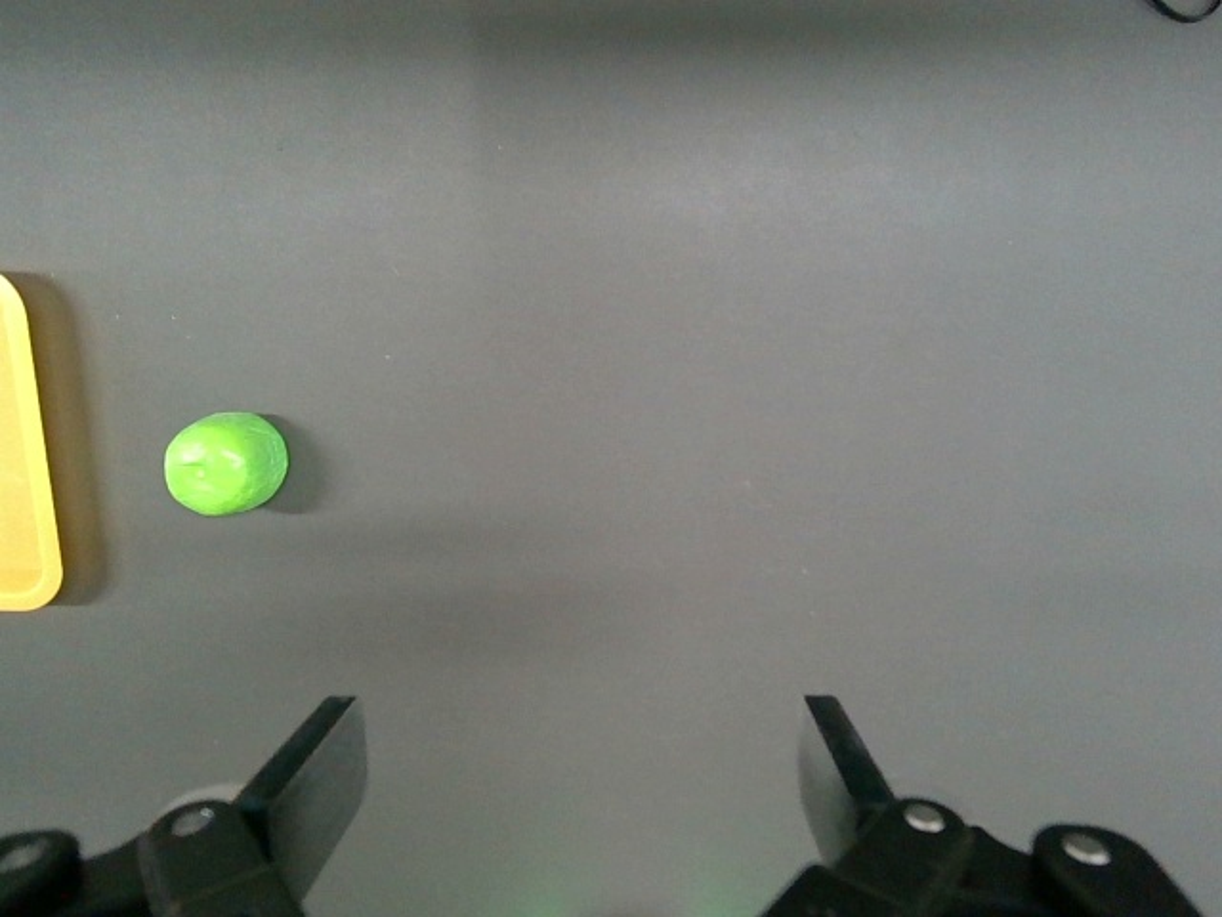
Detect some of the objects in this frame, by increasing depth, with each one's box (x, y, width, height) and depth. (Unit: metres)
green ball: [164, 413, 124, 103], 0.512 m
yellow plastic tray: [0, 275, 63, 336], 0.597 m

